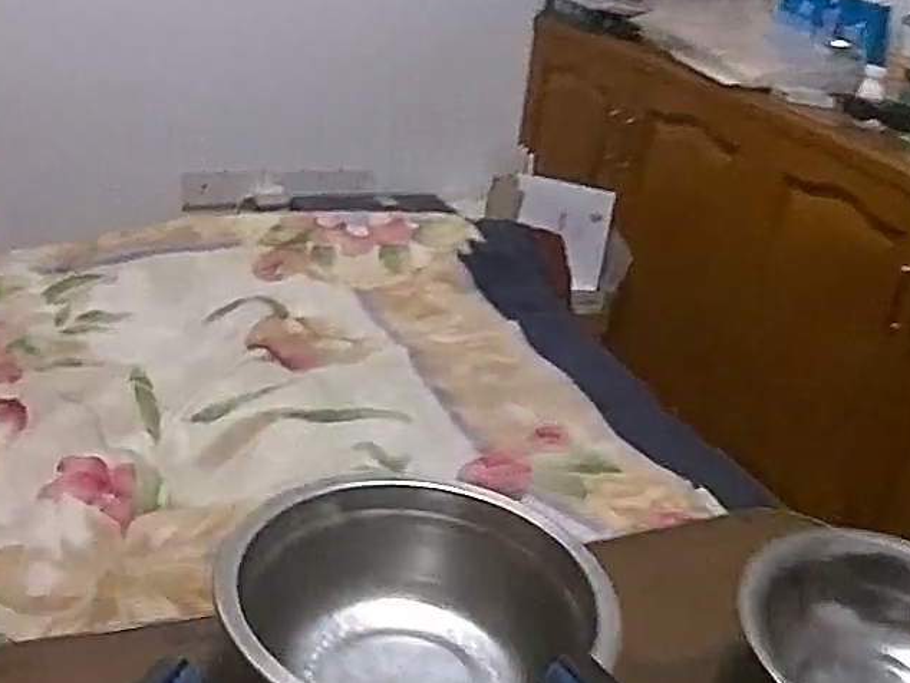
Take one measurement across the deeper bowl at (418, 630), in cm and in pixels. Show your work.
Actual size: about 12.9 cm
Edge pixels: (216, 594), (621, 631)
Size in the image = sqrt((621 - 216)^2 + (631 - 594)^2) = 407 px
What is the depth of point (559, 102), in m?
2.163
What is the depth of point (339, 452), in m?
0.995
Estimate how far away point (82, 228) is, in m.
2.058
